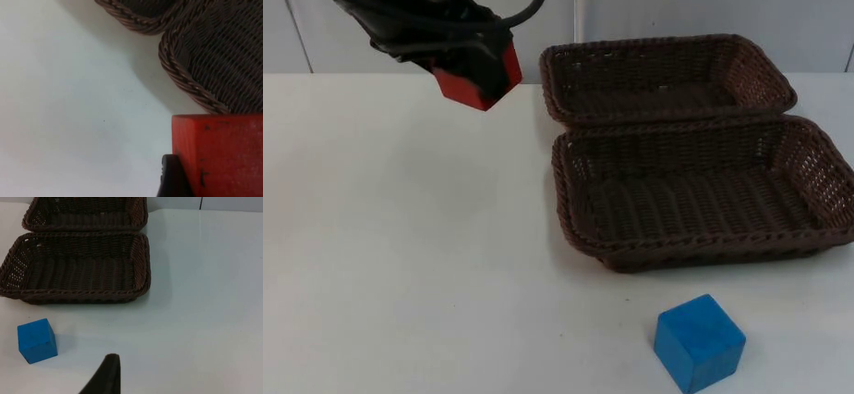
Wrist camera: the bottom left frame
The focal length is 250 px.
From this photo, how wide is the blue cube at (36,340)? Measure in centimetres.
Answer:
6.2
